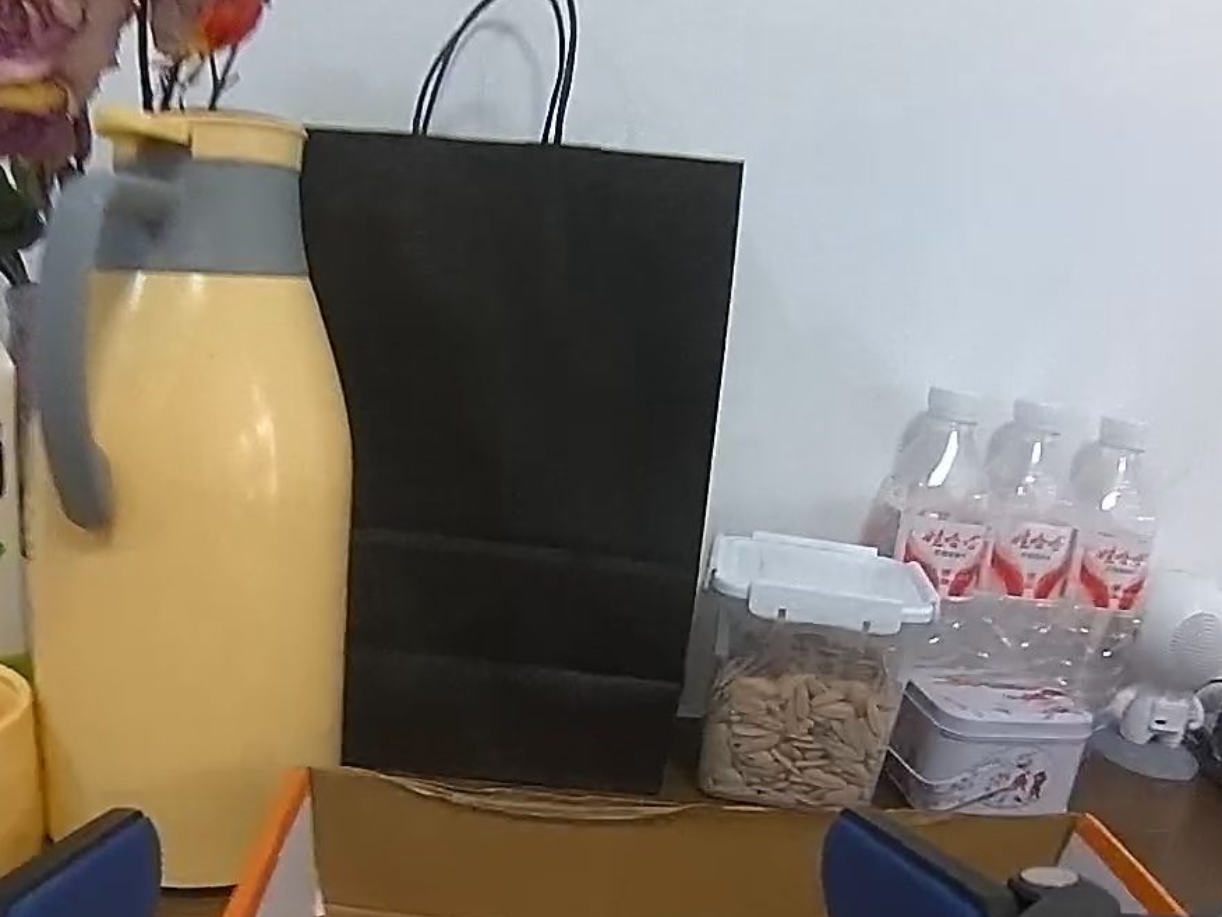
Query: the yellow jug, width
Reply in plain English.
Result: roughly 13.1 centimetres
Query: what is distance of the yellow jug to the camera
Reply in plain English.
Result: The yellow jug sits about 37.4 centimetres away.
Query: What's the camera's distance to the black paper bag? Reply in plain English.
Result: It's 50.0 centimetres away.
